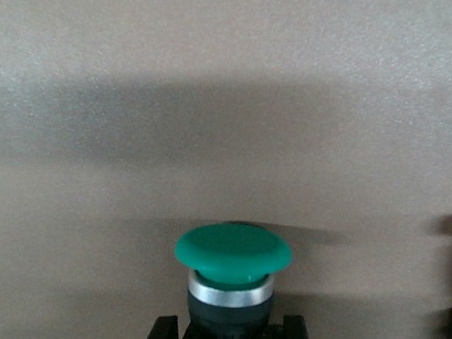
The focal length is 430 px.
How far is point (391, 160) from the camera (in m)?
0.15
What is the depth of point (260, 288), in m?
0.14
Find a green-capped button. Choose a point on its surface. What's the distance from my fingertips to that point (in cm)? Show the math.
Where the fingertips would meet: at (229, 338), depth ≈ 16.4 cm
Green-capped button: at (231, 253), depth ≈ 13.9 cm
Ahead = object depth - fingertip depth = 13.9 - 16.4 = -2.5 cm
Right of the fingertips ≈ 0.2 cm
Down from the fingertips ≈ -3.7 cm
Straight-line distance = √(ahead² + right² + down²) = √((-2.5)² + 0.2² + (-3.7)²) = 4.5 cm
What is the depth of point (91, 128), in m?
0.16
